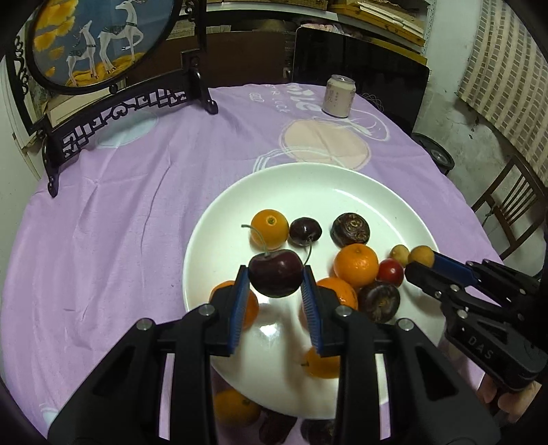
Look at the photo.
**distance camera the dark glossy panel at (360,68)
Measure in cm. No need to be exact.**
102cm.

**distance camera the yellow-orange citrus at (270,228)
Measure in cm. No need to be exact.**
18cm.

**distance camera the pale pink drink can at (339,97)
Measure in cm. No need to be exact.**
38cm.

**distance camera the small red fruit at (390,272)
Measure in cm. No need to be exact.**
17cm.

